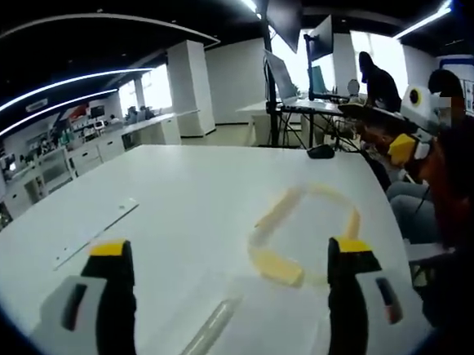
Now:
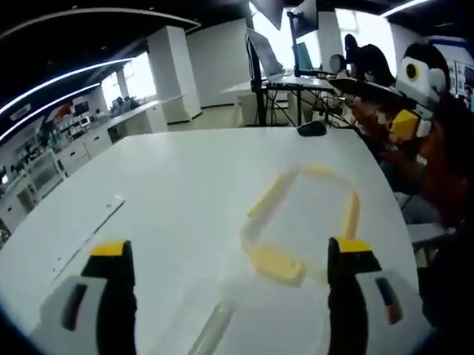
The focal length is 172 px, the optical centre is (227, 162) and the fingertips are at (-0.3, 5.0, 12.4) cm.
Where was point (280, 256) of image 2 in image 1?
[283, 262]
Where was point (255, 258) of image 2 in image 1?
[260, 263]
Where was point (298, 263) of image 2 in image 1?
[300, 268]
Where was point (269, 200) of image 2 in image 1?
[276, 214]
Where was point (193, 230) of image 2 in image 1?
[202, 236]
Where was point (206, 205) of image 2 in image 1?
[217, 215]
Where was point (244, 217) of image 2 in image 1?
[251, 227]
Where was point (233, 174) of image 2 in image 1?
[244, 189]
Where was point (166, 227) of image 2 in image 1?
[176, 231]
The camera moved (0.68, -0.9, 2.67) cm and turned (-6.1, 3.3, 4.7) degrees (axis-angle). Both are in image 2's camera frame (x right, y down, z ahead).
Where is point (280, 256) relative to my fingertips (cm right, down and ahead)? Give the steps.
Same point in image 1: (283, 262)
Lens distortion: too large to triangulate
Estimated depth ~ 17.7 cm
Right of the camera ~ 6.2 cm
Down from the camera ~ 11.3 cm
Offset = (right, down, depth) - fingertips = (6.2, 11.3, 17.7) - (-0.3, 5.0, 12.4) = (6.5, 6.3, 5.3) cm
If I closed now, would that point be between the fingertips? no
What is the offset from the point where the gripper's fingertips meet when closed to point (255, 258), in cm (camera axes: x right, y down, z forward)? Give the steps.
Same point in image 1: (260, 263)
Lens distortion: too large to triangulate
Estimated depth ~ 18.5 cm
Right of the camera ~ 3.4 cm
Down from the camera ~ 11.7 cm
Offset = (right, down, depth) - fingertips = (3.4, 11.7, 18.5) - (-0.3, 5.0, 12.4) = (3.7, 6.7, 6.1) cm
If I closed now, would that point be between the fingertips? no
